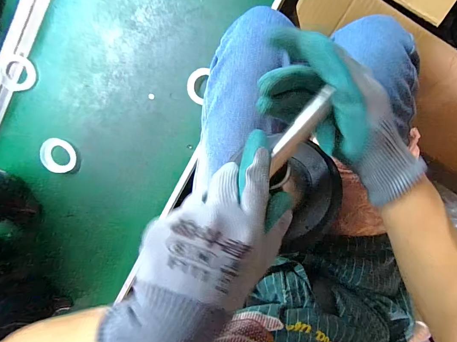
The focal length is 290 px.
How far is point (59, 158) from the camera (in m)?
0.50
